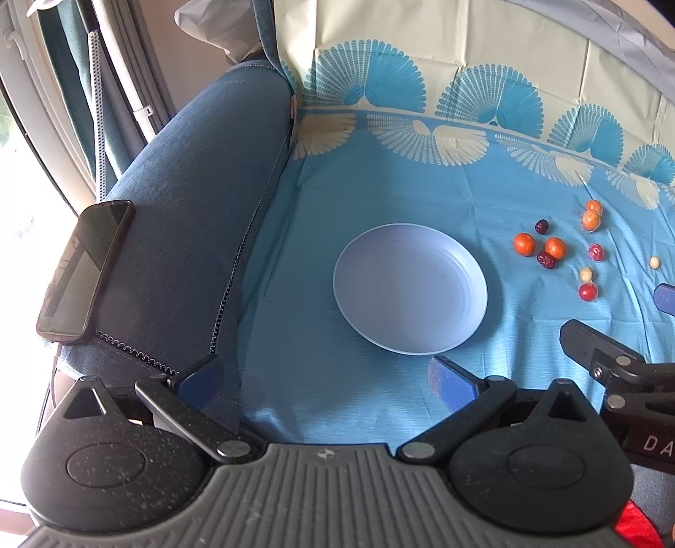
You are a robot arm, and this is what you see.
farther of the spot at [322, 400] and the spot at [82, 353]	the spot at [322, 400]
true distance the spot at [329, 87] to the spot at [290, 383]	0.549 meters
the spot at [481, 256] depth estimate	0.408 meters
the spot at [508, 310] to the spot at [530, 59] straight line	0.545 meters
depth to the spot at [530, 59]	0.429 meters
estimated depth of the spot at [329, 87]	0.547 meters
